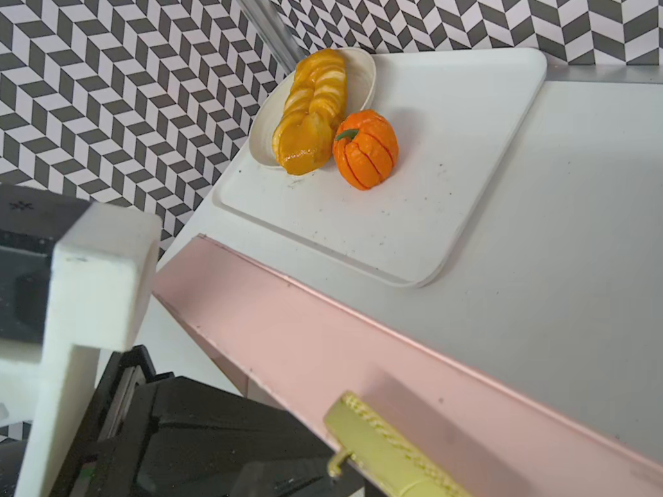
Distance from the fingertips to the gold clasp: 1.2 inches.
